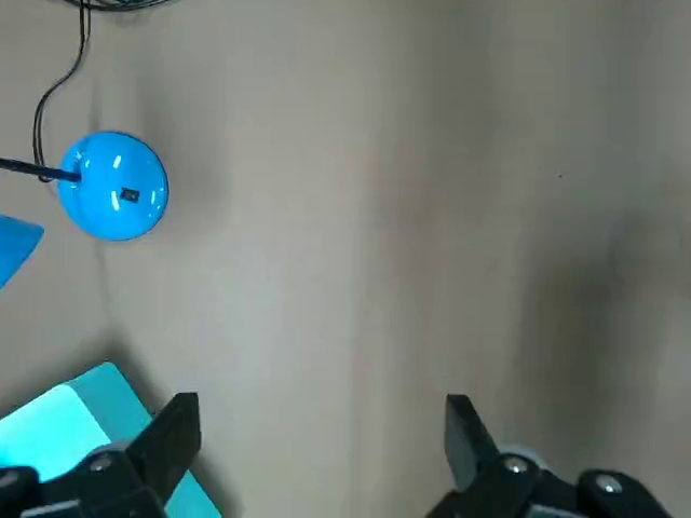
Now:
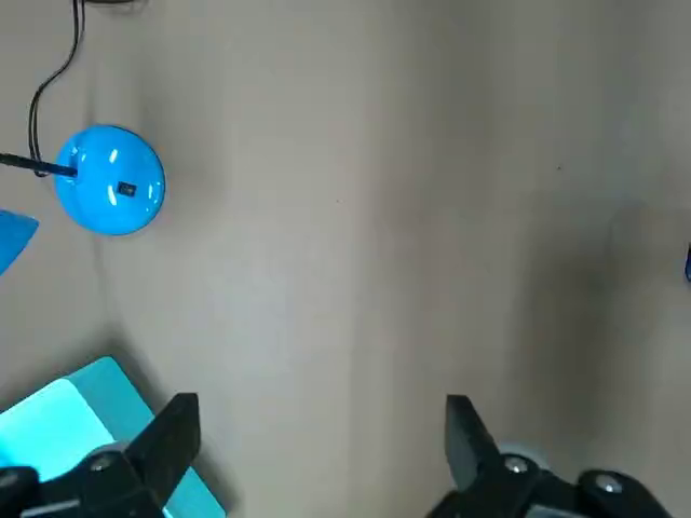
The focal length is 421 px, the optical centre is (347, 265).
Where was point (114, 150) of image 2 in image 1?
[118, 156]
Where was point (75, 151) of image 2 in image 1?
[79, 157]
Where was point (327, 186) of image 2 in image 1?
[329, 193]
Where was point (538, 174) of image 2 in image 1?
[538, 183]
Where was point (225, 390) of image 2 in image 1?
[225, 395]
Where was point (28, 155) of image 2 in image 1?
[32, 161]
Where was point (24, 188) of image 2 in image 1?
[28, 194]
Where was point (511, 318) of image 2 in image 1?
[511, 326]
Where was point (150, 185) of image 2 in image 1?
[153, 191]
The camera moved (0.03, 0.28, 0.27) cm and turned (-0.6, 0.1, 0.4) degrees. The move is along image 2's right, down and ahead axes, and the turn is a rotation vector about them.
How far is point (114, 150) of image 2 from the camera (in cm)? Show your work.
Match in image 1: (118, 156)
Lens distortion: small
With the camera's turn undone = (118, 156) rotated by (0.6, -0.1, -0.4) degrees = (116, 153)
Shift in y = 153 − 150 = 3 px, too small to triangulate
Estimated depth ≈ 52.6 cm
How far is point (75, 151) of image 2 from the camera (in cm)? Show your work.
Match in image 1: (79, 157)
Lens distortion: small
With the camera's turn undone = (79, 157) rotated by (0.6, -0.1, -0.4) degrees = (76, 154)
Shift in y = 154 − 151 = 3 px, too small to triangulate
Estimated depth ≈ 52.7 cm
